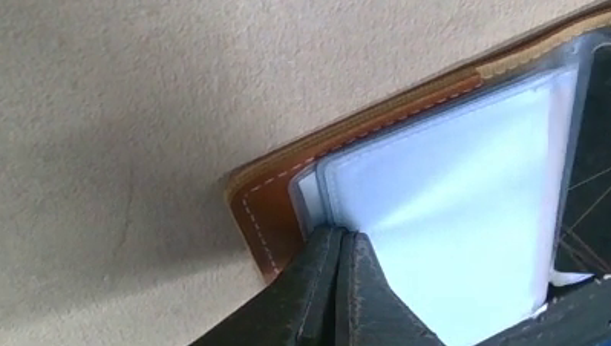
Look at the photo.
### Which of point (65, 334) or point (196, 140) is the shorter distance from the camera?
point (196, 140)

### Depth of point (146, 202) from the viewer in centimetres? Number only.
12.5

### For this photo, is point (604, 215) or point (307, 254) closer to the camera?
point (307, 254)

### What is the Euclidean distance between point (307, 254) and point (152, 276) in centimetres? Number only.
3.5

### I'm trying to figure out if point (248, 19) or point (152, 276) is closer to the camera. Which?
point (248, 19)

